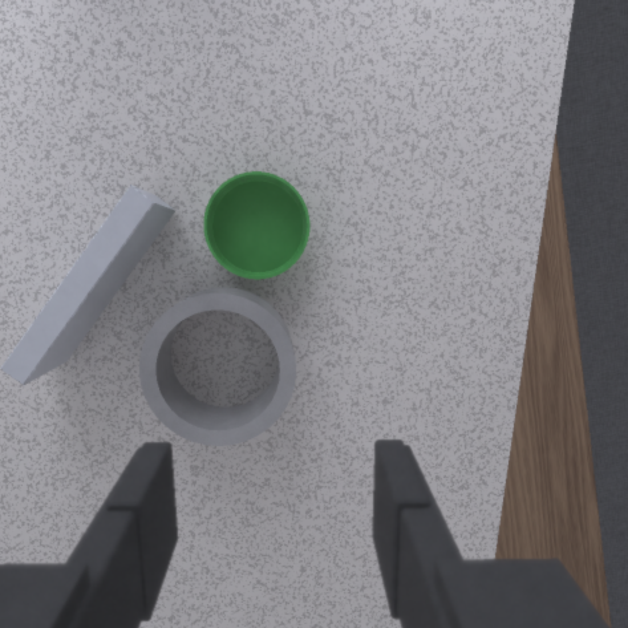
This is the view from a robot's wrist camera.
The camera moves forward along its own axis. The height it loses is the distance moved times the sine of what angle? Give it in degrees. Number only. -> 81
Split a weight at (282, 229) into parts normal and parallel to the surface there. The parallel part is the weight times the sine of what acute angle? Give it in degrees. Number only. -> 0
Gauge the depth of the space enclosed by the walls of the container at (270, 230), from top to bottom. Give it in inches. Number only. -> 0.8
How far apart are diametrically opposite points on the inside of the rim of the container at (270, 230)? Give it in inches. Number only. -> 2.5
